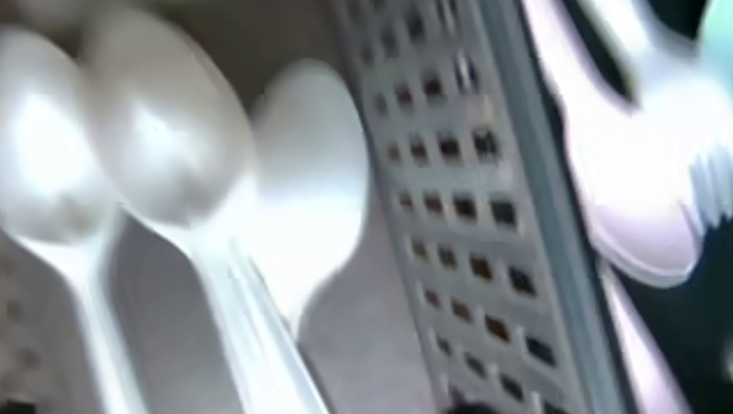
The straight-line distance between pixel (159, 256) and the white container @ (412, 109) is 3.3 in.
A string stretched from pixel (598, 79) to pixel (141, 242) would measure 5.4 in.
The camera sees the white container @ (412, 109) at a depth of 7.0 in.
